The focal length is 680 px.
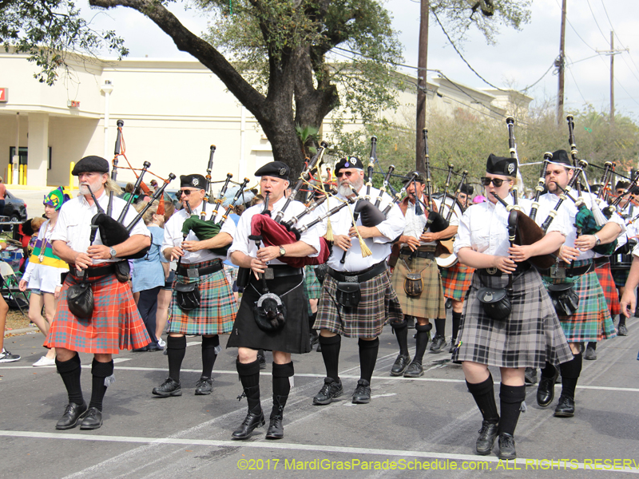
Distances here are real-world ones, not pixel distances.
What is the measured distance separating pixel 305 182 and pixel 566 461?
2.49m

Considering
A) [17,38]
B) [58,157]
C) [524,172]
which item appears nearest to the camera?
[17,38]

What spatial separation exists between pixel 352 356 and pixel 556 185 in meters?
3.17

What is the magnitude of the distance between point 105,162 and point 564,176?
3.32m

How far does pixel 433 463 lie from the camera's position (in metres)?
3.90

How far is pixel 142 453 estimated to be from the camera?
401 centimetres

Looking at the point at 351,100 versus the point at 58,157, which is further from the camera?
the point at 58,157

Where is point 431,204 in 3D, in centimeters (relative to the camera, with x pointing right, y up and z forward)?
(127, 39, 771)

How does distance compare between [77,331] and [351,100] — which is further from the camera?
[351,100]

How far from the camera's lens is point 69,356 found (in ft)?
15.0

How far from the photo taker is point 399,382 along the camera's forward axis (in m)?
6.08

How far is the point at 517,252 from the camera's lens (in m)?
3.85

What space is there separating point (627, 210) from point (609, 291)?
16.8ft

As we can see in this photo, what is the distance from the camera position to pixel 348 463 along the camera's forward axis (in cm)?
387

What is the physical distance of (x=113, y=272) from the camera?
463cm

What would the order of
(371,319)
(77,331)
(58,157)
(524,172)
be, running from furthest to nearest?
(58,157) > (524,172) > (371,319) > (77,331)

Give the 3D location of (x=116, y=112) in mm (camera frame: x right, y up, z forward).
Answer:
(-9426, 5870, 31463)

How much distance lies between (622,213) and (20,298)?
9008 millimetres

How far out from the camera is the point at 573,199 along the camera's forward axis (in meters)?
5.08

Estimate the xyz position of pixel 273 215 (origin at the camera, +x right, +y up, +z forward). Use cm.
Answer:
(-30, 16, 448)

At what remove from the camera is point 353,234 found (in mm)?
5293

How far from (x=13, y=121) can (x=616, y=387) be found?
3182 cm
